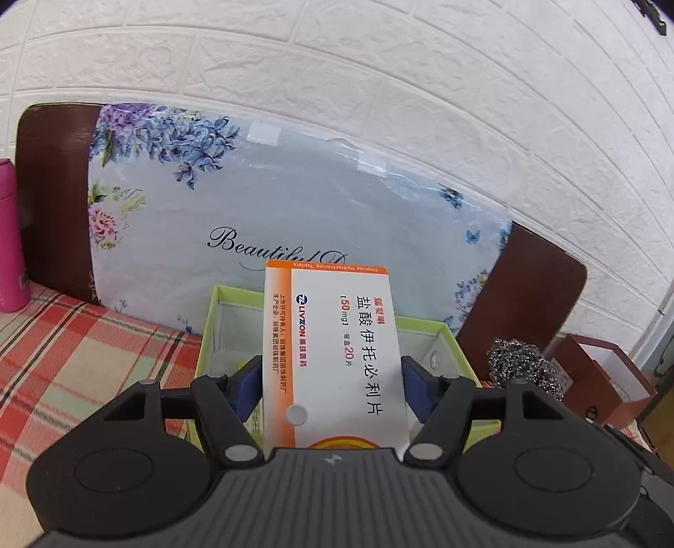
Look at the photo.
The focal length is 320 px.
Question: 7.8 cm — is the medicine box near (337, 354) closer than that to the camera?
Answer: no

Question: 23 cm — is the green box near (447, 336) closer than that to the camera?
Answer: no

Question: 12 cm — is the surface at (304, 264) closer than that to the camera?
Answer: no

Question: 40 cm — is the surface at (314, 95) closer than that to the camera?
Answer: yes

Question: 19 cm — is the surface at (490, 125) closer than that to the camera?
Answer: no

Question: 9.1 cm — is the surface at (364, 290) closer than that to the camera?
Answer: no

